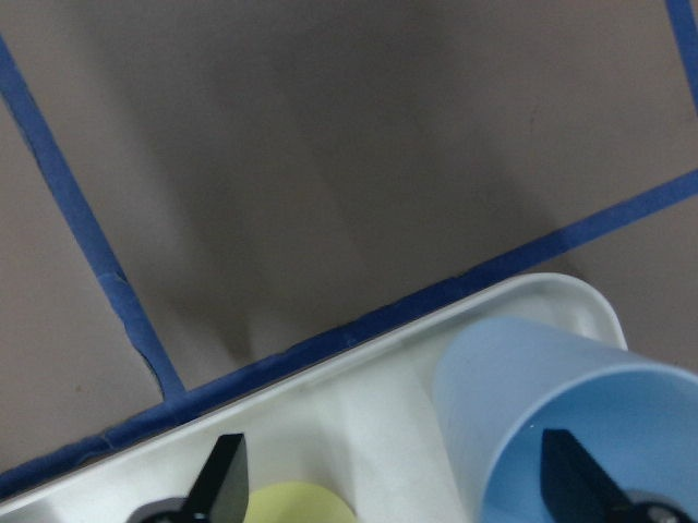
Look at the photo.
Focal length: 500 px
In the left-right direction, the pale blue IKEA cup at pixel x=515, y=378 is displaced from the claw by 0.038 m right.
